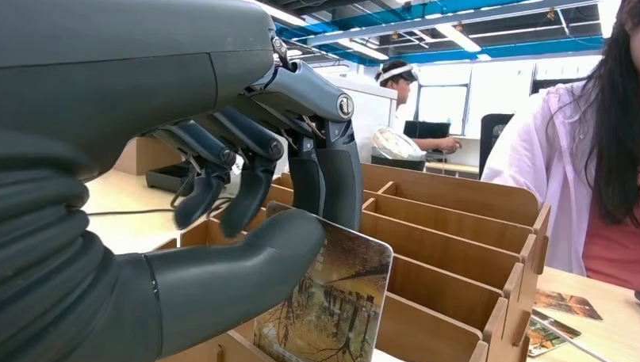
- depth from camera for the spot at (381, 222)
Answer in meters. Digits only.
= 0.205
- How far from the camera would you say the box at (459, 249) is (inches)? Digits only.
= 7.0
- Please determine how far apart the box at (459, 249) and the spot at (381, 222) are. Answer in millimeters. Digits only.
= 46
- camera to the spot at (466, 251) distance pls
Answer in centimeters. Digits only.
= 17.6
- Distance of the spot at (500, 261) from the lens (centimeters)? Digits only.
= 16.7
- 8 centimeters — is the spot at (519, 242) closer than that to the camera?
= no
